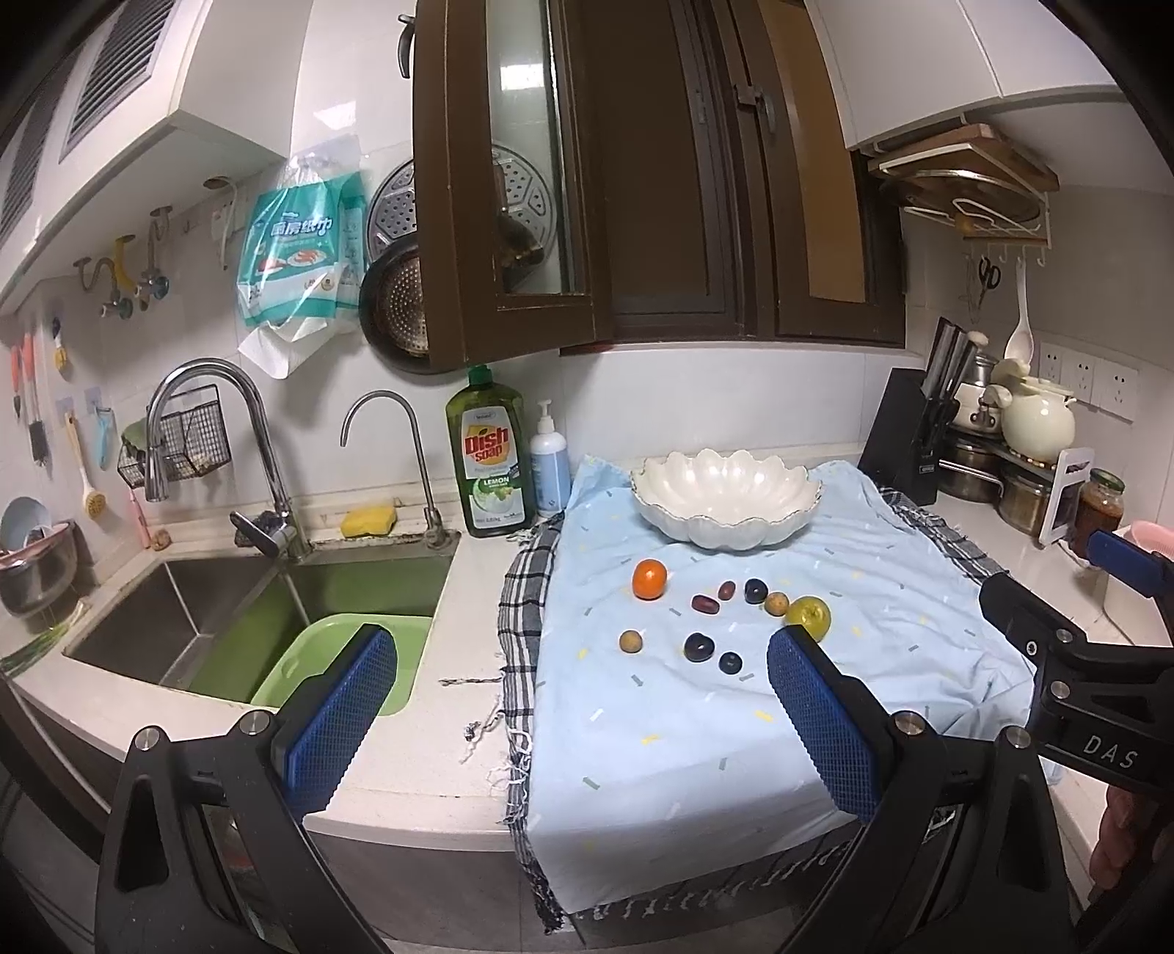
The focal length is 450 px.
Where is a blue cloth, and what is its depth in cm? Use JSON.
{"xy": [670, 770], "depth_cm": 28.9}
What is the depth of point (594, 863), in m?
0.243
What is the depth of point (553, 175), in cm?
56.4
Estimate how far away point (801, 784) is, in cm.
25.4
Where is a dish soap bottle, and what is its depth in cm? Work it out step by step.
Position in the image: (495, 478)
Opposite edges: (454, 454), (523, 445)
Span in pixels = √((523 − 454)² + (454 − 445)²) = 70 px
Physical span ≈ 10.1 cm
Depth = focal length × physical span ÷ span in pixels = 450 × 10.1 ÷ 70 = 64.9 cm
